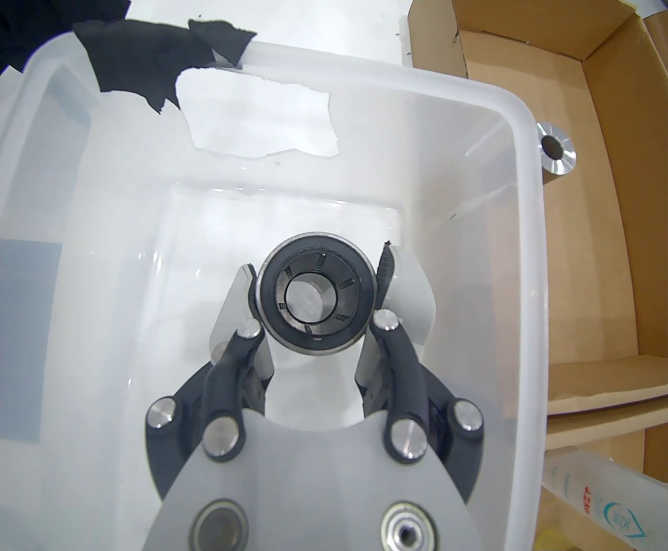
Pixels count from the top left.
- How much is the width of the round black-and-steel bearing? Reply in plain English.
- Somewhere near 4.9 centimetres.
